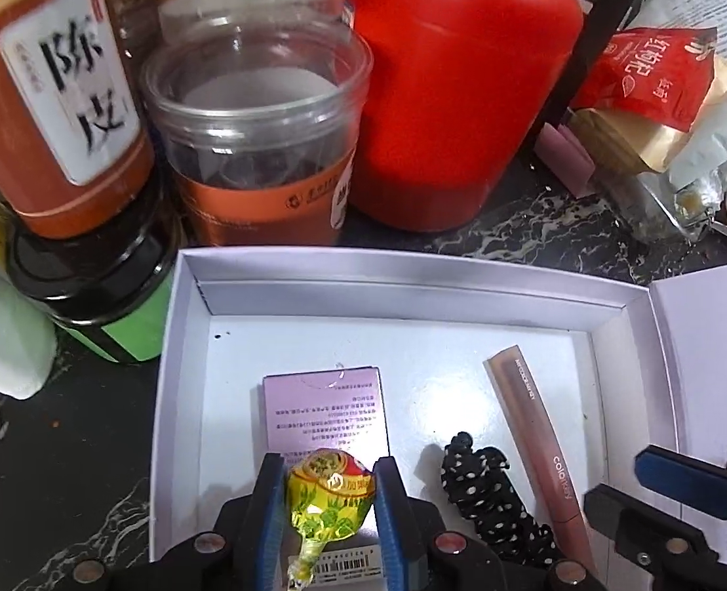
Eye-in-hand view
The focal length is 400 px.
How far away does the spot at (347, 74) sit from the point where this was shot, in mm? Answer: It's about 126 mm away.
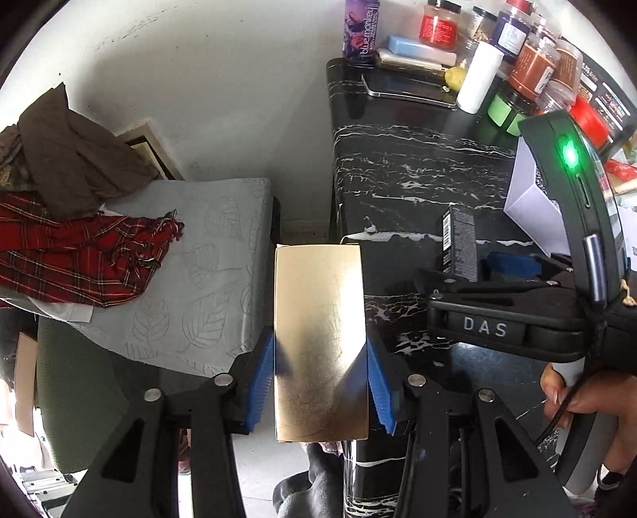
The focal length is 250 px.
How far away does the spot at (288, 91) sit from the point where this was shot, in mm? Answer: It's about 414 mm away.
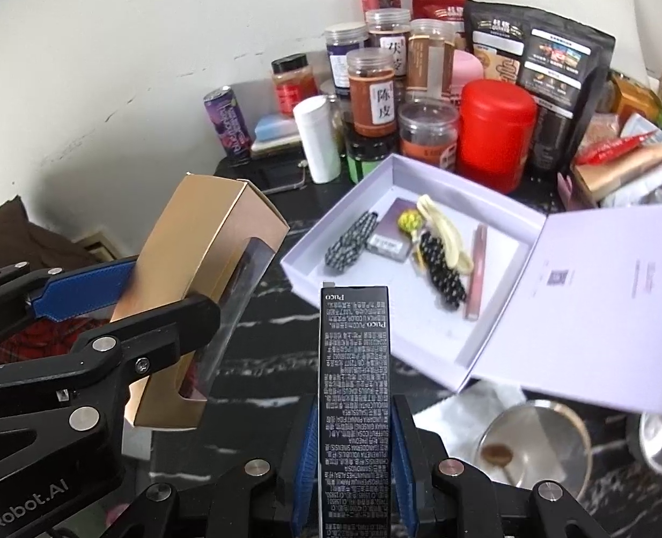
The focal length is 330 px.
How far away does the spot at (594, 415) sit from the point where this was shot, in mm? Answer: It's about 233 mm away.
